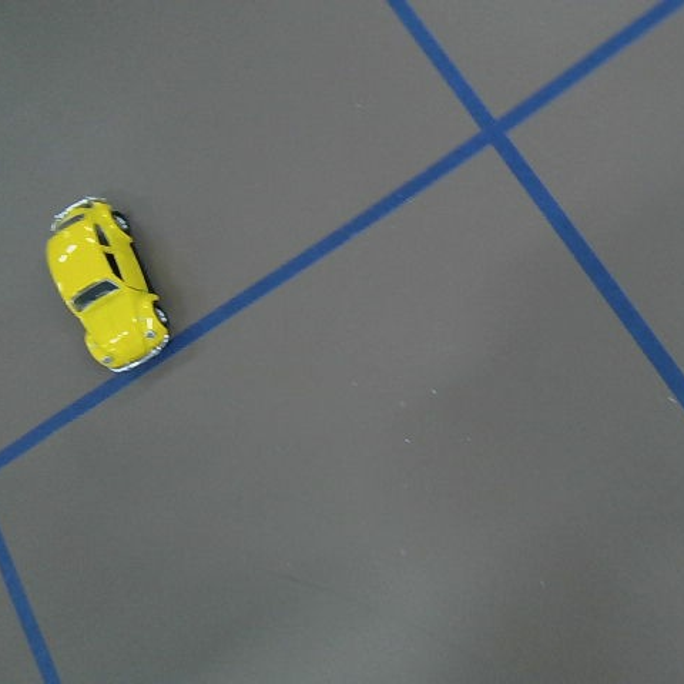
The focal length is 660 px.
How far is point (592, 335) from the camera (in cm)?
36.0
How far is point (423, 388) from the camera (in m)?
0.376
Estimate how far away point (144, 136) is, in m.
0.451
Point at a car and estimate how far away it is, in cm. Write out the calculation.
Pixel: (100, 278)
Edge pixels: (71, 204), (137, 365)
Apparent size = √((137 − 71)² + (365 − 204)²) = 174 px
Actual size ≈ 10.9 cm
Depth = focal length × actual size ÷ apparent size = 660 × 10.9 ÷ 174 = 41.3 cm
